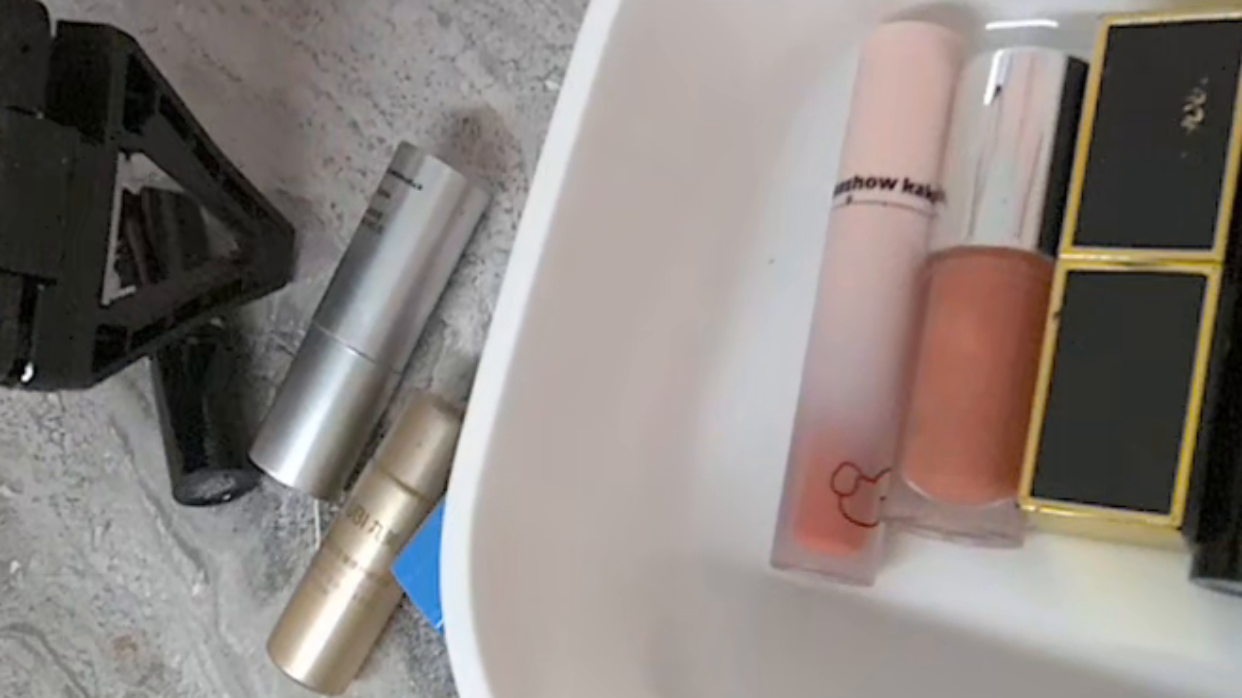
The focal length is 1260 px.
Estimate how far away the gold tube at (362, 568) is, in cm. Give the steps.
True size ≈ 7.0 cm
Edge pixels: (302, 683), (459, 386)
Apparent size = √((459 - 302)² + (683 - 386)²) = 336 px
Distance from the camera = focal length × true size / apparent size = 1260 × 7.0 / 336 = 26.2 cm
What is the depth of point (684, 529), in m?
0.238
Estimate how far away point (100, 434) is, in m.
0.350
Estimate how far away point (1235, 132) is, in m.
0.185
